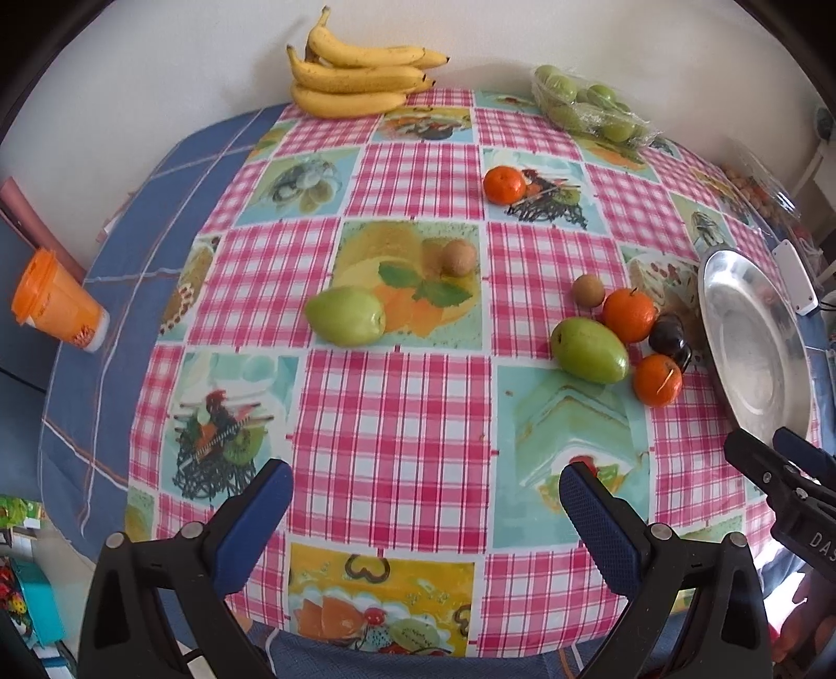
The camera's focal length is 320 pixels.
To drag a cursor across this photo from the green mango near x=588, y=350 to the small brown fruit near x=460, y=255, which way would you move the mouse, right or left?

left

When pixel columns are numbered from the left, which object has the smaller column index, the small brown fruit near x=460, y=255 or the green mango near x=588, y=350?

the small brown fruit

